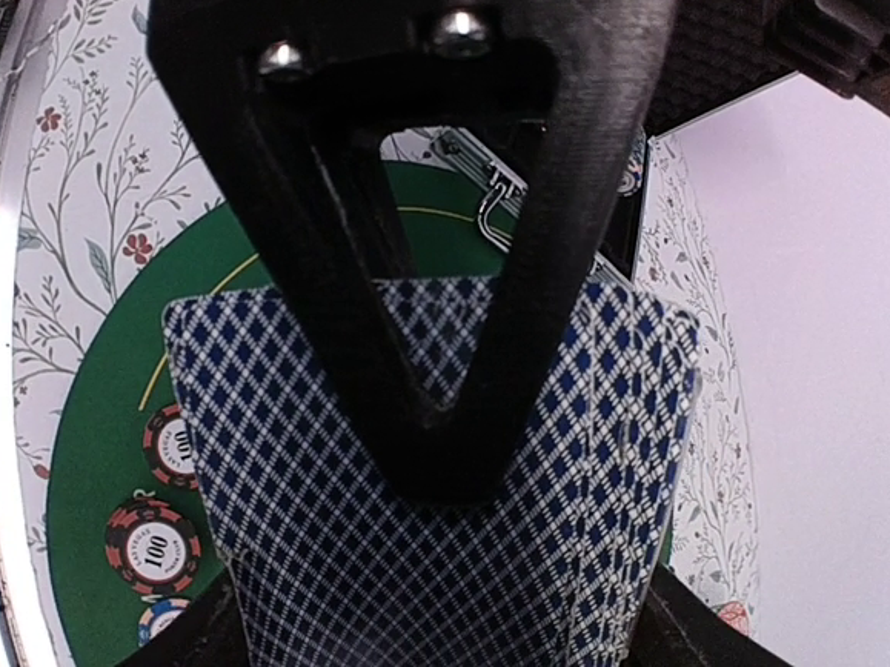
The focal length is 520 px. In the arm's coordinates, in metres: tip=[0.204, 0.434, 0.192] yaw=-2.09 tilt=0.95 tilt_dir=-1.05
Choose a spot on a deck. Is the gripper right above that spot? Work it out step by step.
Deck: at (326, 546)
Spot straight below the gripper: (441, 562)
Offset right in the image ≈ -0.028 m
Offset up in the image ≈ 0.006 m
Image right, in the arm's axes = (cos(yaw), sin(yaw)) = (cos(-2.09), sin(-2.09)) = (-0.496, -0.868)
Image up, in the arm's axes = (-sin(yaw), cos(yaw)) = (0.868, -0.496)
Move = offset right · image right + offset up · image up = -0.028 · (-0.496, -0.868) + 0.006 · (0.868, -0.496) = (0.019, 0.021) m
Goal = tip + move = (0.204, 0.434) + (0.019, 0.021) = (0.223, 0.455) m
Length of the move = √(0.019² + 0.021²) = 0.028 m
Lined up (within 0.02 m)? 0.028 ≥ 0.02, so no
